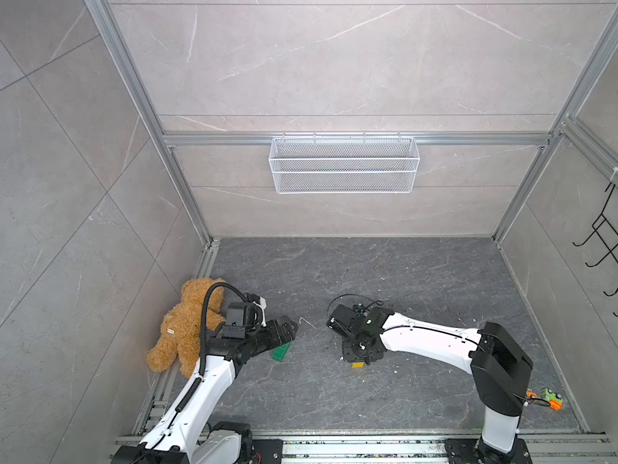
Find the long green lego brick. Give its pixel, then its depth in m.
(279, 353), 0.906 m
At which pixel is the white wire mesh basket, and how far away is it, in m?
(295, 170), 0.956 m
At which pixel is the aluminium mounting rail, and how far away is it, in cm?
(572, 454), 76.6 cm
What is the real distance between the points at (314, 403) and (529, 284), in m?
0.864
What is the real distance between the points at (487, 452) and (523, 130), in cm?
89.7
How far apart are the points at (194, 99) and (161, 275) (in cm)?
53.6
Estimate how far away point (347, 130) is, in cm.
92.9
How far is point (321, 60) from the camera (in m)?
0.783
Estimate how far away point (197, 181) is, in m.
1.070
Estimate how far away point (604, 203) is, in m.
0.767
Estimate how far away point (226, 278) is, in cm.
111.4
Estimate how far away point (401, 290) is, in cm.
107.3
